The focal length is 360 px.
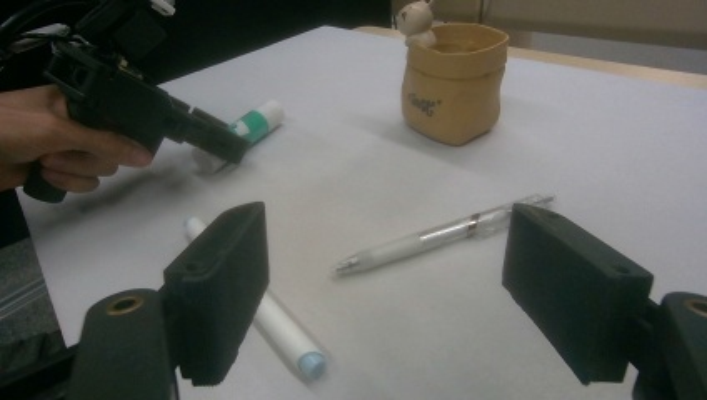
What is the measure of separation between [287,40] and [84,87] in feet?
1.413

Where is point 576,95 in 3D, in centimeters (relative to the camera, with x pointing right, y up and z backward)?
(21.9, 10.2, -35.3)

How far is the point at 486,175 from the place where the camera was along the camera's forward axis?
0.270 metres

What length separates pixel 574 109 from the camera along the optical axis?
334mm

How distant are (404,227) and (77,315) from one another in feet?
0.657

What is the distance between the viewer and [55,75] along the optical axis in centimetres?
21.4

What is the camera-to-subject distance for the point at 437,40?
311 mm

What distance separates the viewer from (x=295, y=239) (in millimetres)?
239

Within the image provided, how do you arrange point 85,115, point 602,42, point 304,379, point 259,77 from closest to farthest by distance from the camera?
point 304,379 → point 85,115 → point 259,77 → point 602,42

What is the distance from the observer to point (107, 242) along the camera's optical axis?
0.836 feet

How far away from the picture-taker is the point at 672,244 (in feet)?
0.668

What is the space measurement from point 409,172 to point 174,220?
18.0 cm

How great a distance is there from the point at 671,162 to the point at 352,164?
0.234m

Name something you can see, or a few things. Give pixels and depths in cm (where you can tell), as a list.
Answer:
- white marker (289, 335): 17.6 cm
- clear pen (442, 234)

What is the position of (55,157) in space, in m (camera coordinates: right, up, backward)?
(-0.212, 0.030, -0.257)

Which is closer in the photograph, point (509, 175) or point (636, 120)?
point (509, 175)

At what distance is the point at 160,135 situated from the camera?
0.821 feet

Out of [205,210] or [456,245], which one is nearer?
[456,245]
